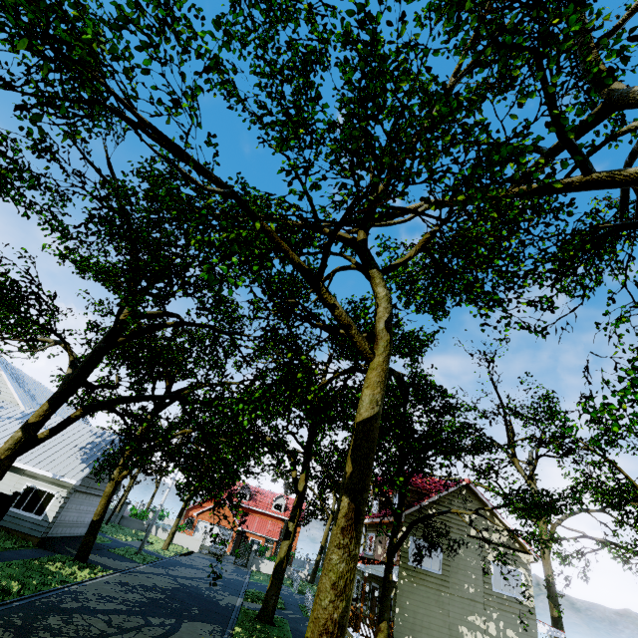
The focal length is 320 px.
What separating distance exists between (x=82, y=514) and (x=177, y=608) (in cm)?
1098

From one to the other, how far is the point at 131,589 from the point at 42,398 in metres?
20.9

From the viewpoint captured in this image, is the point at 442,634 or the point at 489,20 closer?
the point at 489,20

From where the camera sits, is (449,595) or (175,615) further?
(449,595)

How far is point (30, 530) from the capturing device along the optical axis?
57.5 feet

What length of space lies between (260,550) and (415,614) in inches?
1420

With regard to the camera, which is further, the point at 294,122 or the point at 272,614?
the point at 272,614

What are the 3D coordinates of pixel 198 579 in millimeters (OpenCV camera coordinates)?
(-8390, 18208, 22281)

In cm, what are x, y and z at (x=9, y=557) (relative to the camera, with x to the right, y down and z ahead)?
(-1361, 1050, 1403)

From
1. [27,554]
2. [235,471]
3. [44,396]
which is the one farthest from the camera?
[44,396]

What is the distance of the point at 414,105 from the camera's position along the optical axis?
6.38 m

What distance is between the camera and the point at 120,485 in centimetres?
2416

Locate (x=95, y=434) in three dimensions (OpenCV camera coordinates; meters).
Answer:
(-16.05, 8.26, 22.88)

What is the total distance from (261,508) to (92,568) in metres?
38.7

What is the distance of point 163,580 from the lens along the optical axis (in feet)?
62.4

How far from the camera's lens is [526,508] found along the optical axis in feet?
45.4

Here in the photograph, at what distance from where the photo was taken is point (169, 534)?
30.7 metres

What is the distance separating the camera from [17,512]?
17.9 metres

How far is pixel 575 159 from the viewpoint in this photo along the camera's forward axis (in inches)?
219

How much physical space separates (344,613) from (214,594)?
1947cm

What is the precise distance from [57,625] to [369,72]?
55.8 ft

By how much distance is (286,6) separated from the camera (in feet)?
31.4

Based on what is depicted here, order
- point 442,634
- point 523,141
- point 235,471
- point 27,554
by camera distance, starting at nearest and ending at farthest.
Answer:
point 523,141 → point 235,471 → point 27,554 → point 442,634
